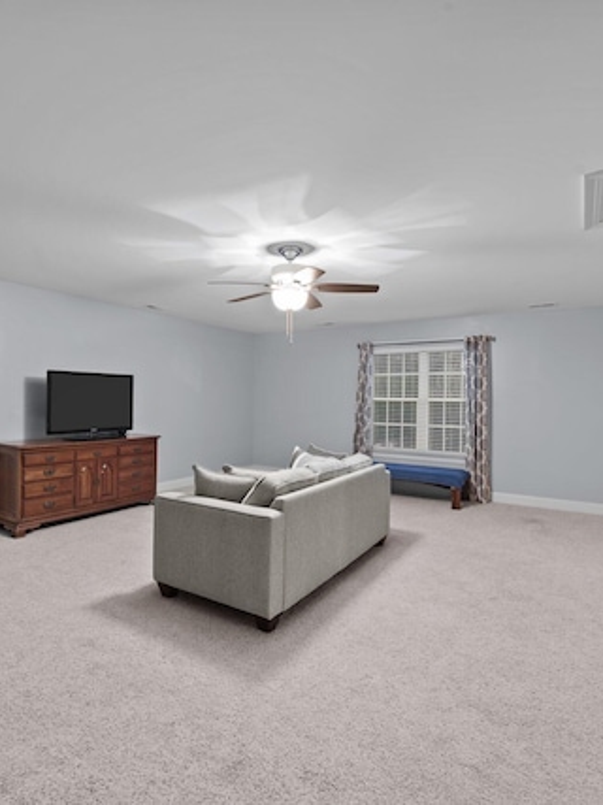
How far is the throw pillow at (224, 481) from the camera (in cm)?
317.2
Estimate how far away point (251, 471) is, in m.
3.250
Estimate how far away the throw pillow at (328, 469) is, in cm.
369.0
